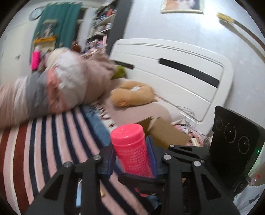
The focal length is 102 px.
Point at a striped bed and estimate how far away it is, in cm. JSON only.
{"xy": [49, 141], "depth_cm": 34.5}
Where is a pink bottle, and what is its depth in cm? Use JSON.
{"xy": [131, 149], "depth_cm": 9.3}
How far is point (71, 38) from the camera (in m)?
1.751
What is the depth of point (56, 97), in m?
0.469
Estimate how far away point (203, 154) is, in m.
0.126
